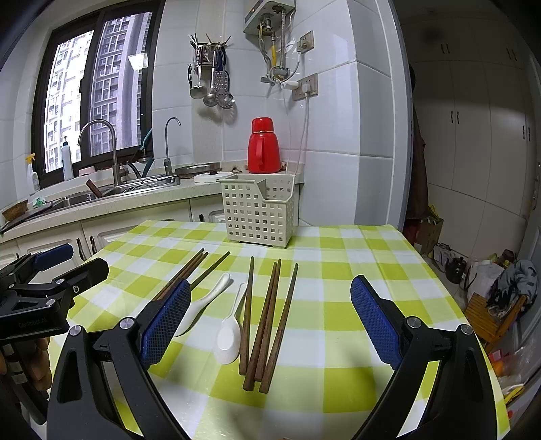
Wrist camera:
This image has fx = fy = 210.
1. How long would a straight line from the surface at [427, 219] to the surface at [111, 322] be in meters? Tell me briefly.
About 2.350 m, straight-line.
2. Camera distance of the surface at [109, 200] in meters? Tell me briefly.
That's 0.556 m.
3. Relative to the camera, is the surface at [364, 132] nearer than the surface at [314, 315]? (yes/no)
No.
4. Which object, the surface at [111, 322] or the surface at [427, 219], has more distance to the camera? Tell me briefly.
The surface at [427, 219] lies farther out.
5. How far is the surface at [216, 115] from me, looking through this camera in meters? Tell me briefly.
0.987 m.
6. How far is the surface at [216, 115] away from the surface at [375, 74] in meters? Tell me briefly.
That's roughly 0.816 m.
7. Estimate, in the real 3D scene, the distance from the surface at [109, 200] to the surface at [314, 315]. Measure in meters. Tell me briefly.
It's about 0.717 m.
